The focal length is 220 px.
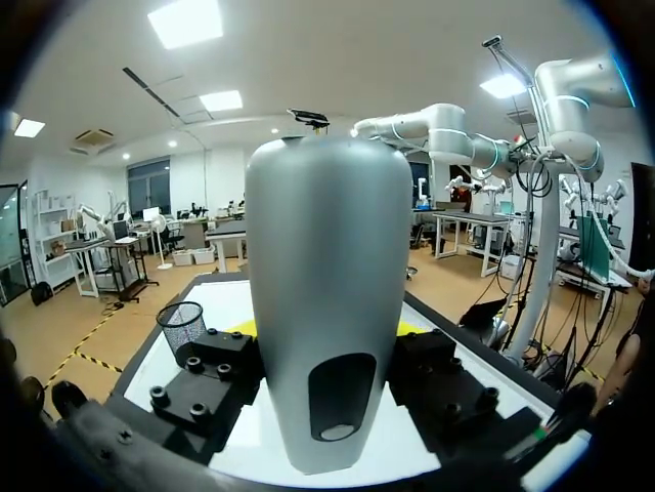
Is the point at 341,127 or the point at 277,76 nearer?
the point at 277,76

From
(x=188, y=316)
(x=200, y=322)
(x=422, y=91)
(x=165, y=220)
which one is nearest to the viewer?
(x=200, y=322)

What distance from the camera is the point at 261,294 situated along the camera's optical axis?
0.068 m

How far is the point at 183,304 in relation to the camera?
0.314 m

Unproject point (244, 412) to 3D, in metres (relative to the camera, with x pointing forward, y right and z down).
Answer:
(0.200, -0.109, 0.228)

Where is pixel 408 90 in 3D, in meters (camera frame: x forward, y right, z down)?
(2.524, 1.221, -2.221)

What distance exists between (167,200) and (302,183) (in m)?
6.194

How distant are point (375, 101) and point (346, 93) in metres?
0.591

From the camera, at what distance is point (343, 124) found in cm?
405.3

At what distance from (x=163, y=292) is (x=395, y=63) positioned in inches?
158.88

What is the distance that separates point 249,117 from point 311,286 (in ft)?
13.561

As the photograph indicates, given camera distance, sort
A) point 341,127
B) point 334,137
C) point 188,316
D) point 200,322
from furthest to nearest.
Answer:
point 341,127
point 188,316
point 200,322
point 334,137

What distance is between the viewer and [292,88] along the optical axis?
2.530m

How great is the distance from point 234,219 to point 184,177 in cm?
236.8

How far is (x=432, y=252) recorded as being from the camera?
3626mm

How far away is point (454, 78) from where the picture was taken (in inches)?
73.75

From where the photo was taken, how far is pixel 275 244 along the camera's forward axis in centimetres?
6.1

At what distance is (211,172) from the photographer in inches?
180.01

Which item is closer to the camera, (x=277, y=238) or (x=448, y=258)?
(x=277, y=238)

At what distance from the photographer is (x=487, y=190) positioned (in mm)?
2852

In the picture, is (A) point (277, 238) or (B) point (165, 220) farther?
(B) point (165, 220)

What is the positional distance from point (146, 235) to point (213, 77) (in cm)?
218.3

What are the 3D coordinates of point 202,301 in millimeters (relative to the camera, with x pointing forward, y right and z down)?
(514, -349, 175)
